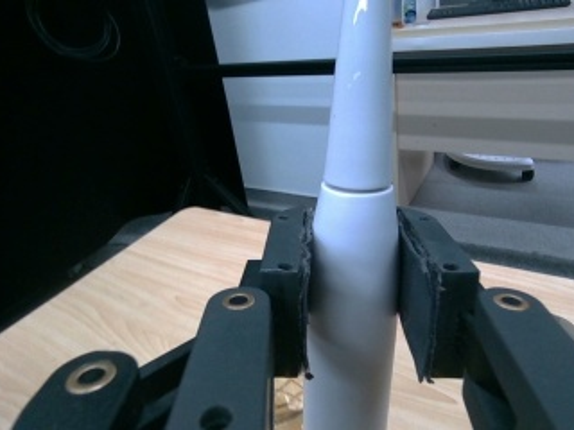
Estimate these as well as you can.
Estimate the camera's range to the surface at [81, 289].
~52.9 cm
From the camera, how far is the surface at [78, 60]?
~131.3 cm
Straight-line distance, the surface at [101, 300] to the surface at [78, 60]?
~111.0 cm
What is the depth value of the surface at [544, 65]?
~81.4 cm
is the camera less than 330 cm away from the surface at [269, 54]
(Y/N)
Y
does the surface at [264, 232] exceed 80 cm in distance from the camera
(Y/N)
N
